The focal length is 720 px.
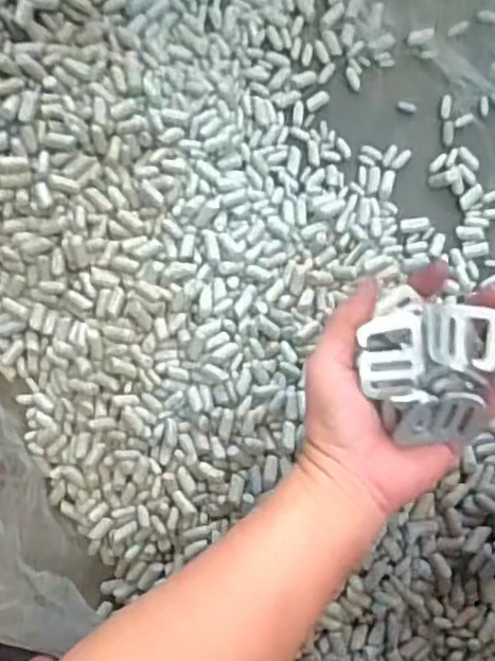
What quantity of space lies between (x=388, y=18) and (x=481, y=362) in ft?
0.96

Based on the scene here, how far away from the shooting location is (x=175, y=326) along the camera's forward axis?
49.8cm

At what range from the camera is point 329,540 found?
13.79 inches

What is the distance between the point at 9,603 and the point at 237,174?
0.32m

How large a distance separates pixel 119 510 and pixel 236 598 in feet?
0.64

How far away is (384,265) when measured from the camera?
514mm

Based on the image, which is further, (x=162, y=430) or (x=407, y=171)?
(x=407, y=171)

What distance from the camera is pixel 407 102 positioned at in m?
0.55

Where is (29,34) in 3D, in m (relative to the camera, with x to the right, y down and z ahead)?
(-0.140, -0.186, 0.507)

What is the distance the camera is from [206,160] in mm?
528

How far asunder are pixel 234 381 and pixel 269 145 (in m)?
0.17

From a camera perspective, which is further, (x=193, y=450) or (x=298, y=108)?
(x=298, y=108)

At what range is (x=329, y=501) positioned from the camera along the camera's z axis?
14.04 inches

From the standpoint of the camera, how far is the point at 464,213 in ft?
1.74

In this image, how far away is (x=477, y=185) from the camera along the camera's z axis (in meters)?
0.53

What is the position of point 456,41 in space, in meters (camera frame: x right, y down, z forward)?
(0.151, -0.203, 0.549)

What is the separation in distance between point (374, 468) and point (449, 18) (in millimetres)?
355

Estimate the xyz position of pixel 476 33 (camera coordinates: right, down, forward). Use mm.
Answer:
(164, -207, 545)

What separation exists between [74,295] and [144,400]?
3.47 inches

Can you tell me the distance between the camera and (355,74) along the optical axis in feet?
1.80
